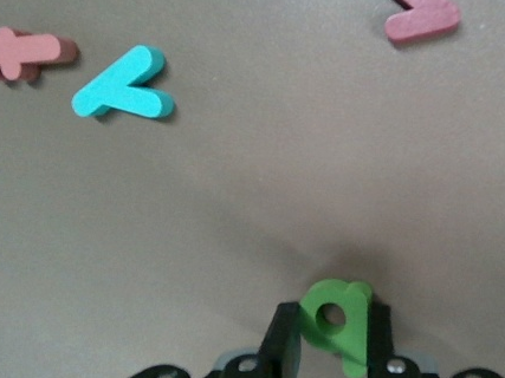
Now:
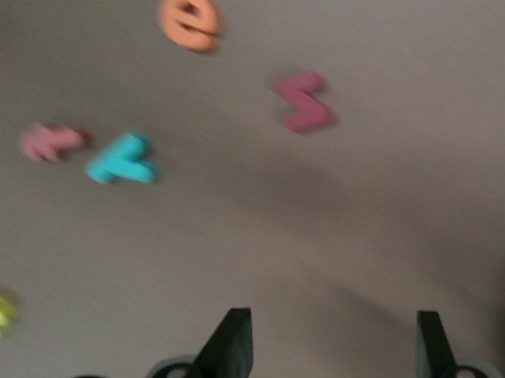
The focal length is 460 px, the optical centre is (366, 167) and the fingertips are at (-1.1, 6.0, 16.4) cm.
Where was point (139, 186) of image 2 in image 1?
[143, 125]
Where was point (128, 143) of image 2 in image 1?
[134, 61]
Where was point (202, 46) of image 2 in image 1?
out of view
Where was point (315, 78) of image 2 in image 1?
out of view
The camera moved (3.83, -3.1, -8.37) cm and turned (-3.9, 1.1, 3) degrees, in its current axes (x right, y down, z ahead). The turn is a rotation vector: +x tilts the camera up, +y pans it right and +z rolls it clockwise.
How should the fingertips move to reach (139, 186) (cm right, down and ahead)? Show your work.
Match in image 1: (143, 125)
Lens distortion: small
With the camera's turn undone = (143, 125) rotated by (3.9, -1.1, -3) degrees = (127, 105)
Disparity in y = 105 - 186 = -81 px
Pixels from centre = 105 - 167 = -62 px
Depth = (focal length · move down - pixels from centre · move ahead) / disparity = (460 · (-3.1) - (-62) · (-8.37)) / (-81) = (-1426 - 518.94) / (-81) = -1944.94 / (-81) = 24.0 cm
Right of the camera = (x - centre x) · depth / focal length = (139 - 366) · 24.0 / 460 = -11.8 cm
Down from the camera = (y - centre y) · depth / focal length = (186 - 167) · 24.0 / 460 = 1.0 cm
From the fingertips = (right, down, depth) - fingertips = (-11.8, 1.0, 24.0) - (-1.1, 6.0, 16.4) = (-10.7, -5.0, 7.6) cm
If I closed now, would that point be between the fingertips? no
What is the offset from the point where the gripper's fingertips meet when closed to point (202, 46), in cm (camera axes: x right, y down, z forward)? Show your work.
Match in image 1: out of view, so can't triangulate
Estimated depth ≈ 21.4 cm
Right of the camera = (x - centre x) · depth / focal length = (202 - 366) · 21.4 / 460 = -7.6 cm
Down from the camera = (y - centre y) · depth / focal length = (46 - 167) · 21.4 / 460 = -5.6 cm
From the fingertips = (right, down, depth) - fingertips = (-7.6, -5.6, 21.4) - (-1.1, 6.0, 16.4) = (-6.5, -11.6, 5.0) cm
If I closed now, would that point be between the fingertips? no
